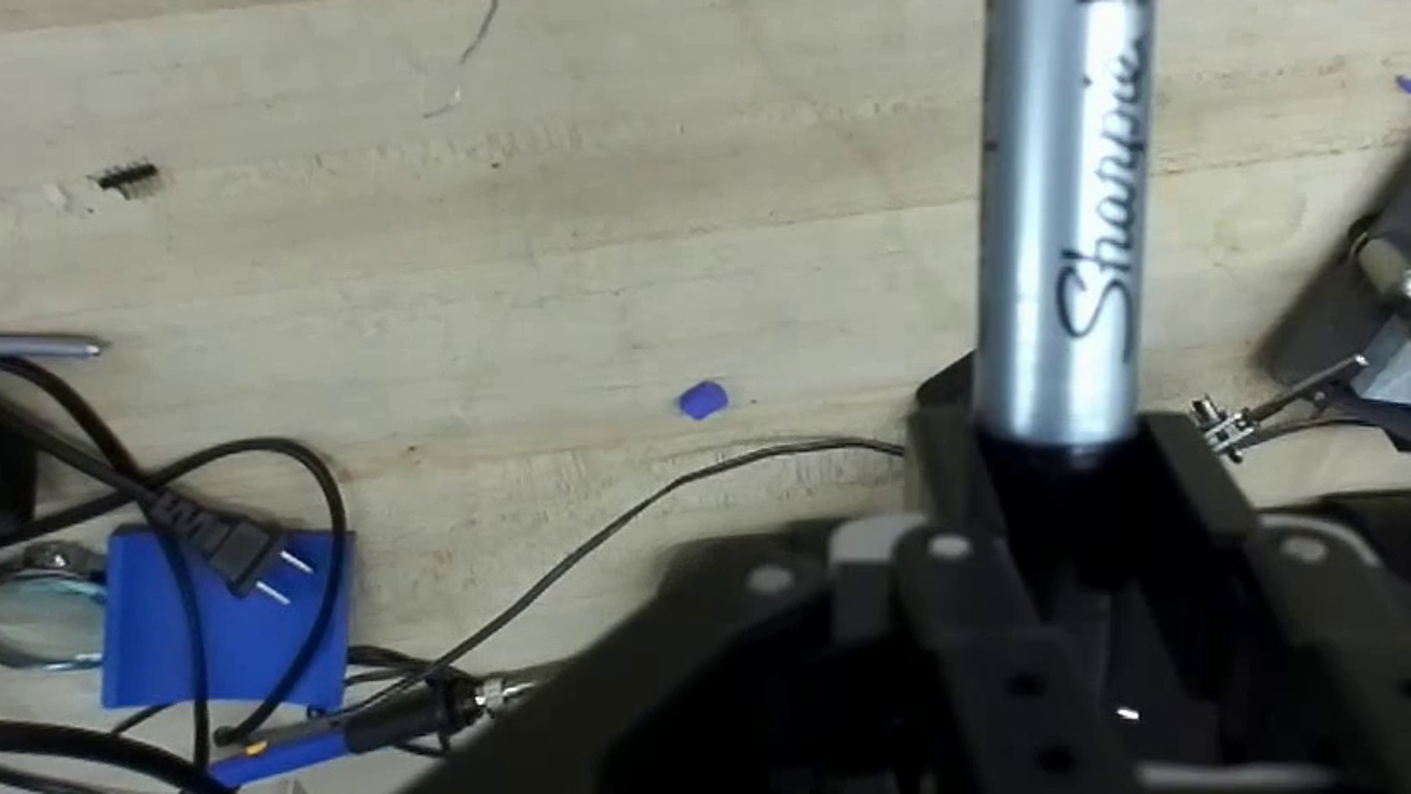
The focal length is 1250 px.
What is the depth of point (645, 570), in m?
0.514
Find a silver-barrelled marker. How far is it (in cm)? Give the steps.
Location: (1071, 108)
Opposite edges: (984, 95), (1150, 101)
Span in the image = √((1150 - 984)² + (101 - 95)²) = 166 px
Real span ≈ 2.0 cm
Depth = focal length × real span / span in the image = 1250 × 2.0 / 166 = 15.1 cm
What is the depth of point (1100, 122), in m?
0.151
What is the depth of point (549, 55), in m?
0.340
